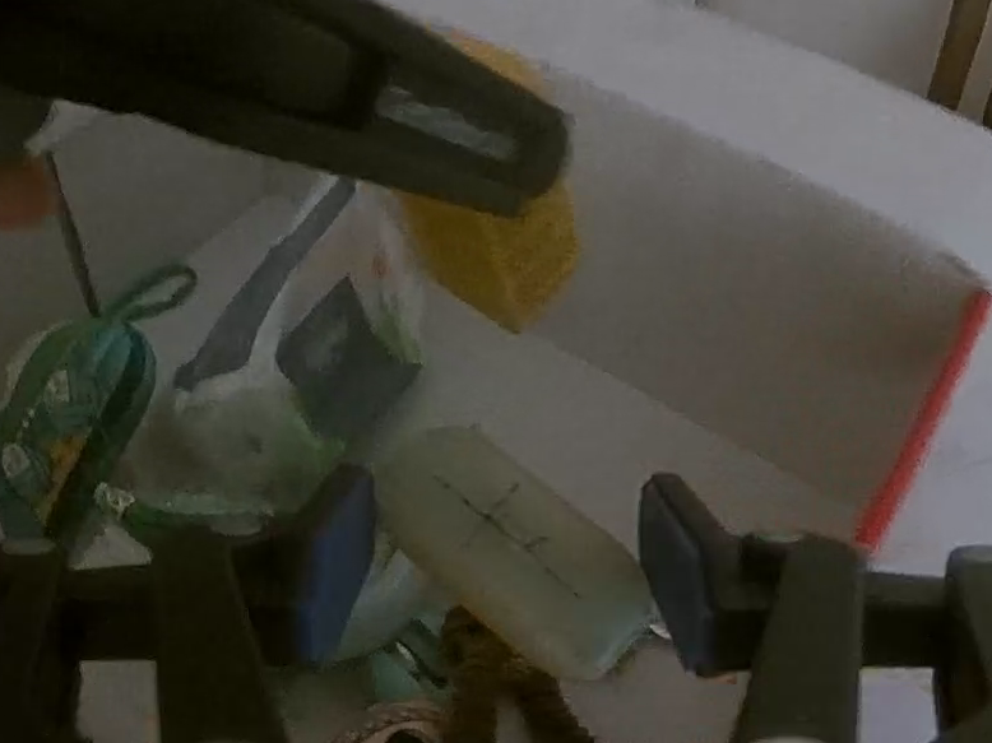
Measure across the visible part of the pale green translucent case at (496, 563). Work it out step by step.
Actual size ≈ 2.2 cm
Edges: (462, 606), (556, 492)
Size in the image = sqrt((556 - 462)^2 + (606 - 492)^2) = 148 px
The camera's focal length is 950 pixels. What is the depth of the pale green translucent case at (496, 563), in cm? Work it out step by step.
Depth = focal length * actual size / size in the image = 950 * 2.2 / 148 = 14.1 cm
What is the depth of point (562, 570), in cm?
12.9
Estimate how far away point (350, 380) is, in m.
0.295
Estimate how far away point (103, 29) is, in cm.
8.4
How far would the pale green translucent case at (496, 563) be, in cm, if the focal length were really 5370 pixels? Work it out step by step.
Depth = focal length * actual size / size in the image = 5370 * 2.2 / 148 = 79.8 cm
